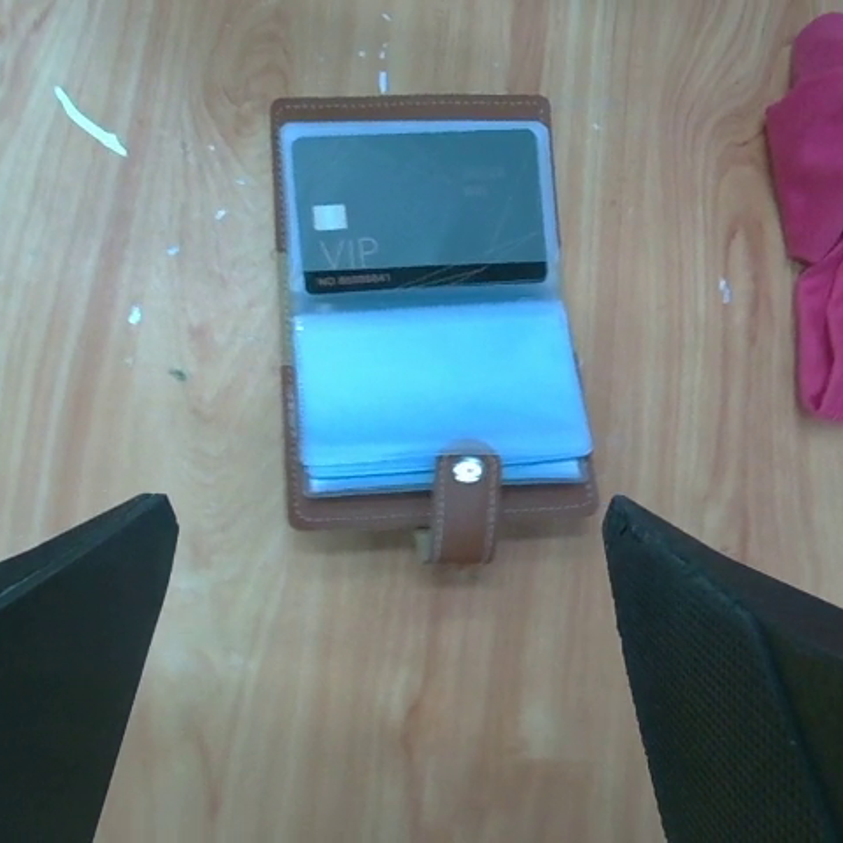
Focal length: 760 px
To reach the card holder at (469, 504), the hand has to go right.
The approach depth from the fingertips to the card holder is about 50 mm.
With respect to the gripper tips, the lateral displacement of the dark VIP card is 9 mm to the right.
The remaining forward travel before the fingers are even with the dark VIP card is 142 mm.
